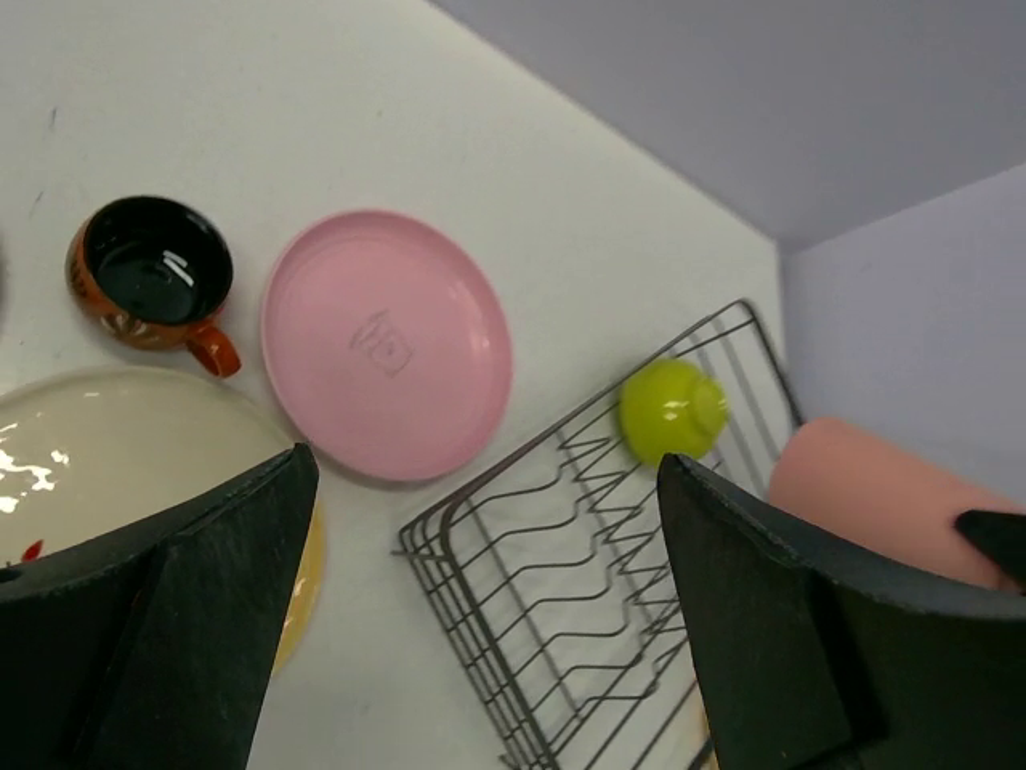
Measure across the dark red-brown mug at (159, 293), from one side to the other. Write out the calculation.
Real size ~ 8.4 cm
Edge pixels: (140, 349), (190, 207)
Apparent size = sqrt((190 - 140)**2 + (349 - 207)**2) = 151 px
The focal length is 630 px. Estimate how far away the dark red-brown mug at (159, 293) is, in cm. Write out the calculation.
Distance from the camera = focal length * real size / apparent size = 630 * 8.4 / 151 = 35.0 cm
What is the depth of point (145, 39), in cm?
40.9
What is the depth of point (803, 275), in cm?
89.2
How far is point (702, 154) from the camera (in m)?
0.730
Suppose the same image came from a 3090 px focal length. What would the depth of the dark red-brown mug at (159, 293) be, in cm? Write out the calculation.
Distance from the camera = focal length * real size / apparent size = 3090 * 8.4 / 151 = 171.9 cm
